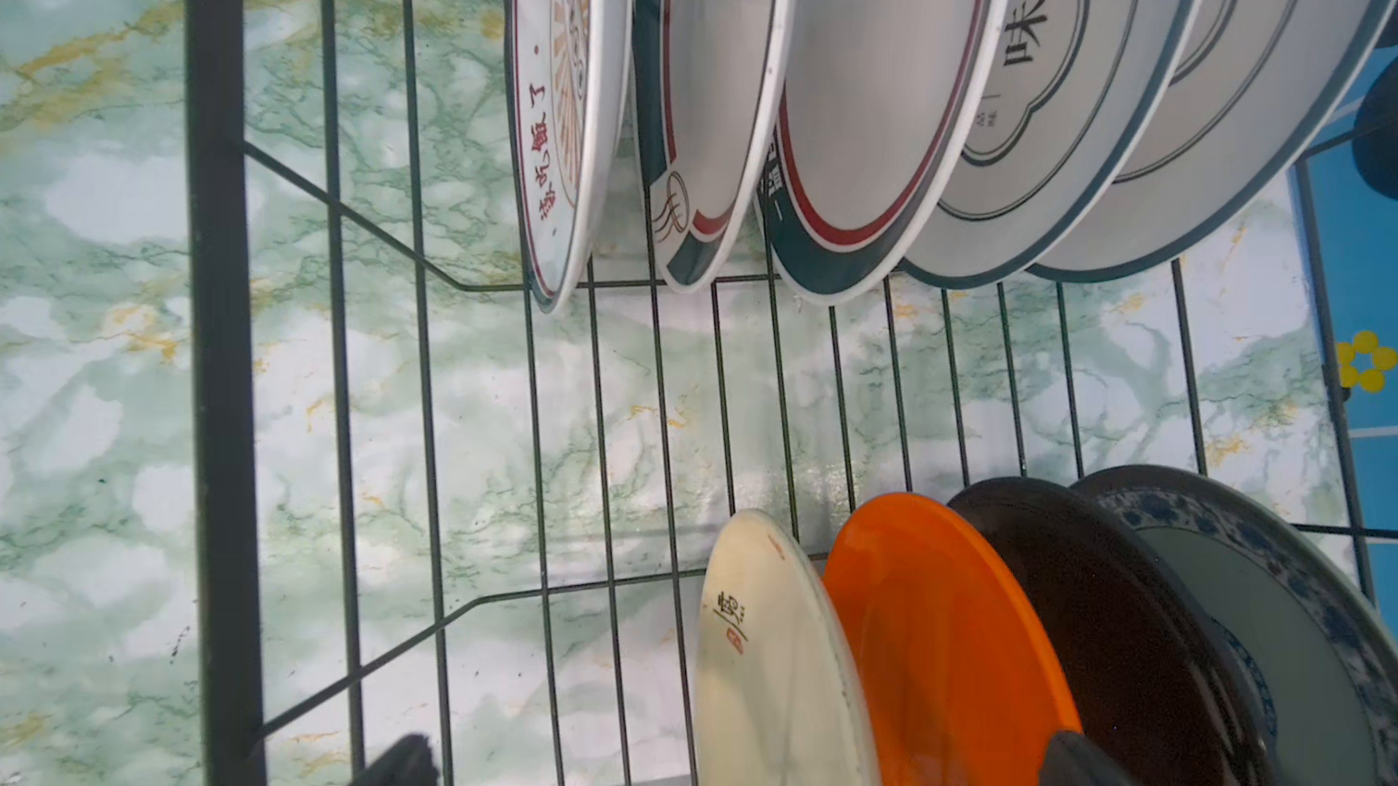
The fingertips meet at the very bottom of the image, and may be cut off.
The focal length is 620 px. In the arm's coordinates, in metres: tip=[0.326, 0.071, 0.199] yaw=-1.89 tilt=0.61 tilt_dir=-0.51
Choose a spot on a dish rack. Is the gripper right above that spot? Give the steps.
Dish rack: at (212, 352)
Going straight down, the gripper lands at: (670, 597)
Gap right in the picture ≈ -0.101 m
Gap up in the picture ≈ 0.066 m
Picture right, in the arm's axes = (cos(yaw), sin(yaw)) = (cos(-1.89), sin(-1.89)) = (-0.314, -0.949)
Picture up, in the arm's axes = (-sin(yaw), cos(yaw)) = (0.949, -0.314)
Move = gap right × picture right + gap up × picture up = -0.101 × (-0.314, -0.949) + 0.066 × (0.949, -0.314) = (0.094, 0.075) m
Target = tip + move = (0.326, 0.071) + (0.094, 0.075) = (0.420, 0.146) m
Length of the move = √(0.094² + 0.075²) = 0.120 m
Lined up (within 0.02 m)? 0.120 ≥ 0.02, so no
